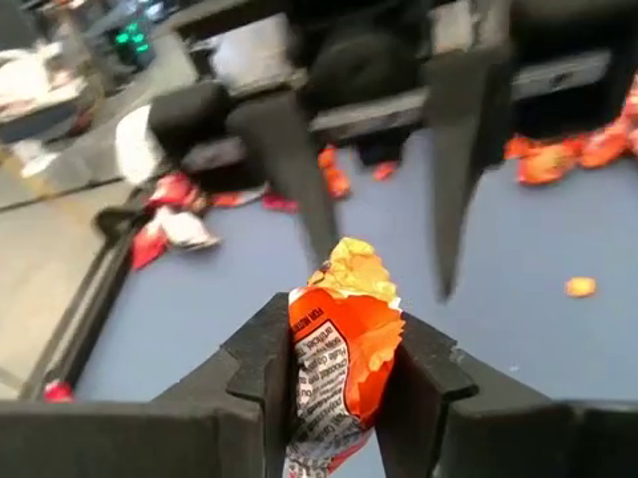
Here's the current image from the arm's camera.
[request] Estimate the extra distance from the camera to the point at column 88, row 178 compared with the point at column 213, row 170.
1: 2301.9 centimetres
2: 1121.6 centimetres
3: 546.5 centimetres
4: 266.2 centimetres
[reply] 4
[request] The point at column 233, row 351 and the point at column 32, row 69: which is further from the camera?
1: the point at column 233, row 351
2: the point at column 32, row 69
[reply] 2
[request] The red-orange wrapped candy located at column 340, row 337 is how far from the camera?
1: 7.9 centimetres
2: 17.9 centimetres
3: 11.9 centimetres
[reply] 1
[request] In this picture, how far from the camera is the point at column 537, row 287?
1: 126.2 centimetres
2: 239.7 centimetres
3: 66.4 centimetres
4: 35.0 centimetres
[reply] 4
[request] Is the point at column 235, row 229 more remote from the camera than the point at column 148, row 37?
1: No
2: Yes
[reply] 1
